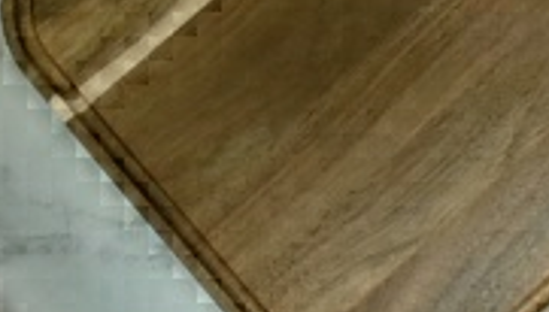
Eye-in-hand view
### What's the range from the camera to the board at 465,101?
I'd say 43.8 cm.

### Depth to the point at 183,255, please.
45.8 cm from the camera.

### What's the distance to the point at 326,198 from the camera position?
It's roughly 44.7 cm from the lens.

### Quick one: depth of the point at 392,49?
Around 44.8 cm.

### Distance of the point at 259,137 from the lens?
Estimated at 45.7 cm.

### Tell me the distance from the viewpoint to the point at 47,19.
I'd estimate 48.8 cm.

